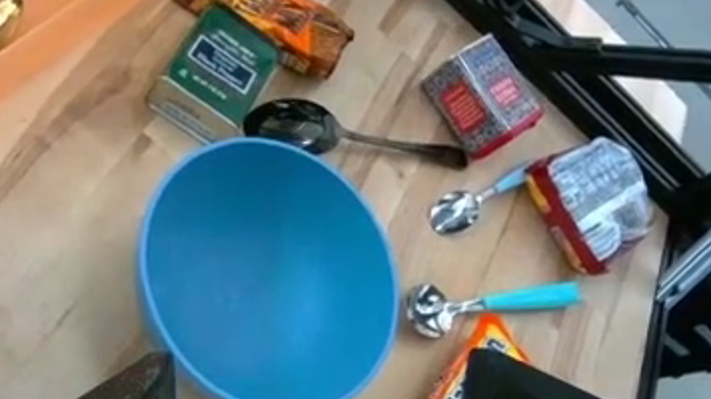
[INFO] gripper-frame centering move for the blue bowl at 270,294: 8 mm left, then 99 mm down
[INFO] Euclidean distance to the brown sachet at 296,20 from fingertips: 400 mm
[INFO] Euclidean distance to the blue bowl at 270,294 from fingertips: 290 mm
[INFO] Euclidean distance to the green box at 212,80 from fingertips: 325 mm
